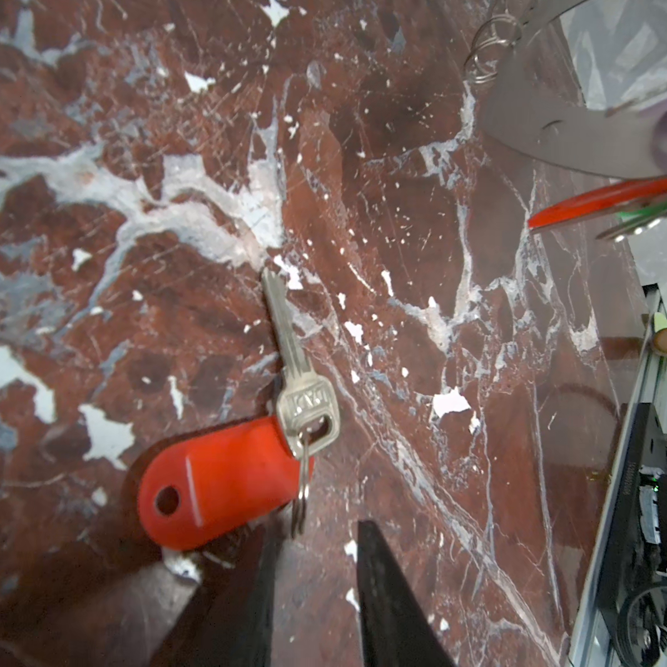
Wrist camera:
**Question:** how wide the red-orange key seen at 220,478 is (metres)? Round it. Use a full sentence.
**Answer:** The red-orange key seen at 220,478 has a width of 0.02 m.

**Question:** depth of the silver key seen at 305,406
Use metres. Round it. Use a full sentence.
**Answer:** The silver key seen at 305,406 has a depth from the camera of 0.11 m.

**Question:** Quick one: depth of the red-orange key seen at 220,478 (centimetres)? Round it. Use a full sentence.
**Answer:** The red-orange key seen at 220,478 is at a depth of 9 cm.

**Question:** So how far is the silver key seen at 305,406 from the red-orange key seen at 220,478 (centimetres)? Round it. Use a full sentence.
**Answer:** The segment joining the silver key seen at 305,406 and the red-orange key seen at 220,478 has a length of 3 cm.

